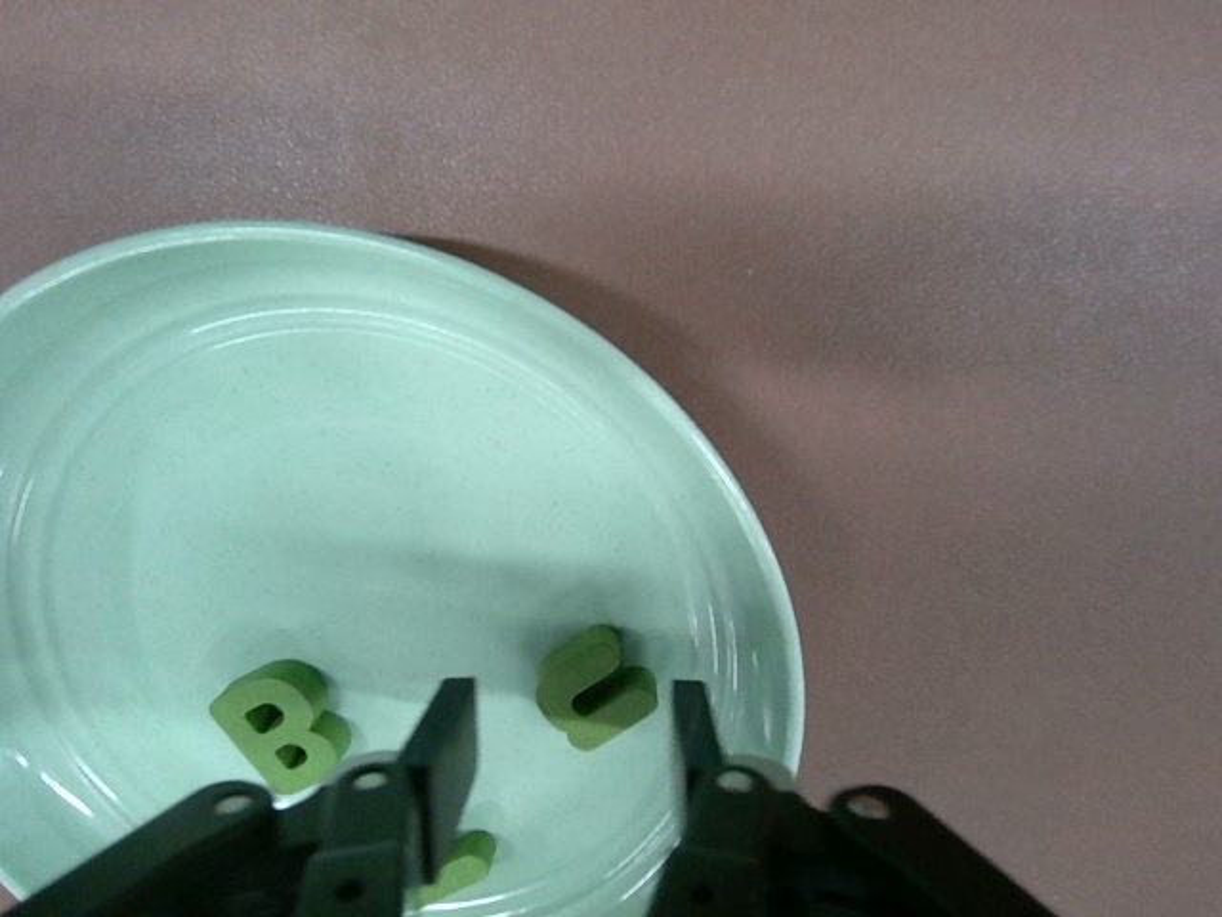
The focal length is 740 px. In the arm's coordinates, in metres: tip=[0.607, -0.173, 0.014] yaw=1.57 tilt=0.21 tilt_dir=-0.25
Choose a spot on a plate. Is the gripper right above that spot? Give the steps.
Plate: at (329, 447)
Going straight down, the gripper lands at: (573, 727)
Error right in the image: about -0.053 m
Error up in the image: about 0.065 m
Image right, in the arm's axes = (cos(yaw), sin(yaw)) = (cos(1.57), sin(1.57)) = (0.001, 1.000)
Image up, in the arm's axes = (-sin(yaw), cos(yaw)) = (-1.000, 0.001)
Move = error right * image right + error up * image up = -0.053 * (0.001, 1.000) + 0.065 * (-1.000, 0.001) = (-0.065, -0.053) m
Target = tip + move = (0.607, -0.173) + (-0.065, -0.053) = (0.542, -0.226) m
Length of the move = sqrt((-0.065)^2 + (-0.053)^2) = 0.084 m
Lined up (within 0.02 m)? 0.084 >= 0.02, so no
